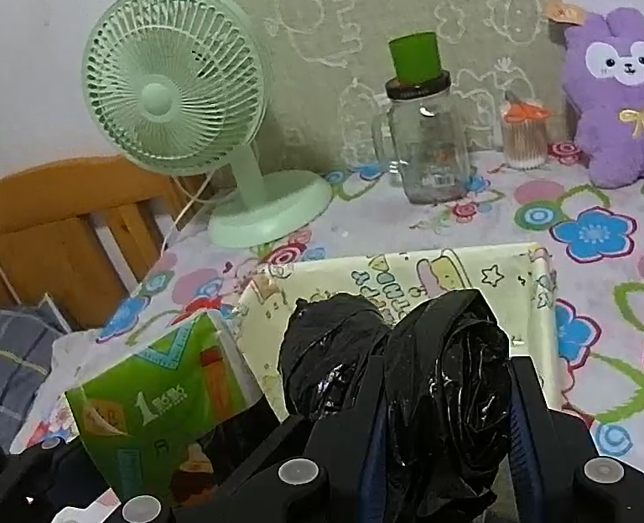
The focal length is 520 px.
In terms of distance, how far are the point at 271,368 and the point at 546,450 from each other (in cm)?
28.3

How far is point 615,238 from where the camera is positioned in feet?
1.374

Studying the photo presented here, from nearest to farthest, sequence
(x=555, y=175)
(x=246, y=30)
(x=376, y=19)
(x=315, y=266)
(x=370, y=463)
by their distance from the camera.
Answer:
1. (x=370, y=463)
2. (x=315, y=266)
3. (x=246, y=30)
4. (x=555, y=175)
5. (x=376, y=19)

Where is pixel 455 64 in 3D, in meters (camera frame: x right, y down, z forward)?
(0.164, -0.254, 0.614)

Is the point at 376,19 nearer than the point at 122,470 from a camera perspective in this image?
No

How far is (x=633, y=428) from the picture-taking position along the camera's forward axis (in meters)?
0.264

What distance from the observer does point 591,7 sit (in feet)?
1.692

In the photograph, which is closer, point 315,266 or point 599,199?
point 315,266

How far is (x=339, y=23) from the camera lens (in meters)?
0.625

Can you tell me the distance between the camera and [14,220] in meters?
0.974

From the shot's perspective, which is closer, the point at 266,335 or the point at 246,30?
the point at 266,335

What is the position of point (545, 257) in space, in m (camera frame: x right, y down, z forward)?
(0.130, -0.002, 0.282)

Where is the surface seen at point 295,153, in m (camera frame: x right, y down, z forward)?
(-0.042, -0.157, 0.752)

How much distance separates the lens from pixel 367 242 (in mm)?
549

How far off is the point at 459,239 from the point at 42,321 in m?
0.910

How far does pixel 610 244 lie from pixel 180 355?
40.9cm

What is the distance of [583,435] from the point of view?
0.267 feet

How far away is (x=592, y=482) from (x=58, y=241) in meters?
1.076

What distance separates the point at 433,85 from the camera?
0.505 metres

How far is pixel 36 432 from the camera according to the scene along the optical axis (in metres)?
0.451

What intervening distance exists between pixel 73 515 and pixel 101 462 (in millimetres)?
299

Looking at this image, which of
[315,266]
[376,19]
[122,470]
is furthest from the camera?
[376,19]

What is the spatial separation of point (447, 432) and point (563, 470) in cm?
3.0
